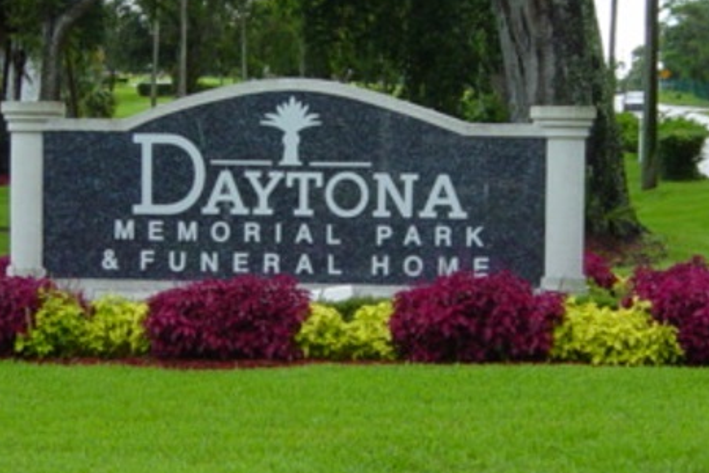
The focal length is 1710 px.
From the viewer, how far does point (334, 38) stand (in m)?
31.6

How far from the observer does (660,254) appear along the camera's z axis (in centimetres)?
1969

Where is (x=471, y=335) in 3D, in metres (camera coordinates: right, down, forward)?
(0.79, 0.66, 11.56)

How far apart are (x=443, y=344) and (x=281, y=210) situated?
1.90m

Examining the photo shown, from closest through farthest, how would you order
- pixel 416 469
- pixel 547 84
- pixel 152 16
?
pixel 416 469
pixel 547 84
pixel 152 16

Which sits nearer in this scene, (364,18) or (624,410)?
(624,410)

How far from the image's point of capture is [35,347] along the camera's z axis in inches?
462

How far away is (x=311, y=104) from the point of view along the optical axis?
12.7 m

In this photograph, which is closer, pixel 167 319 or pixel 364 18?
pixel 167 319

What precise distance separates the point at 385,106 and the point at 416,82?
18018 mm

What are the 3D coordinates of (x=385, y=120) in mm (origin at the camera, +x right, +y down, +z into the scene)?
(228, -860, 12675)

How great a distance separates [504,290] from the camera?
11.7 metres

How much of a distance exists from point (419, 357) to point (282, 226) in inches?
70.1

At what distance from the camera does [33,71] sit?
59.7 m

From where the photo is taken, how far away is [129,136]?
1279 centimetres

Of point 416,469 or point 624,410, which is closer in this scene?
point 416,469

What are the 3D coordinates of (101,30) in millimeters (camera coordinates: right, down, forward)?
(-7135, -5795, 47778)

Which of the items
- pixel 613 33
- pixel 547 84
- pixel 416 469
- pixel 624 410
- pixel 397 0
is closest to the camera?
pixel 416 469

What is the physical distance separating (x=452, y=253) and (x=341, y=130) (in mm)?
1244

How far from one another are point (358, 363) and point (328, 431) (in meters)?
2.63

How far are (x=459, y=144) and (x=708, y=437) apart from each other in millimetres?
4420

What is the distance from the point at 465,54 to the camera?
2989cm

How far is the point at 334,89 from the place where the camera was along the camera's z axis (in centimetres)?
1254
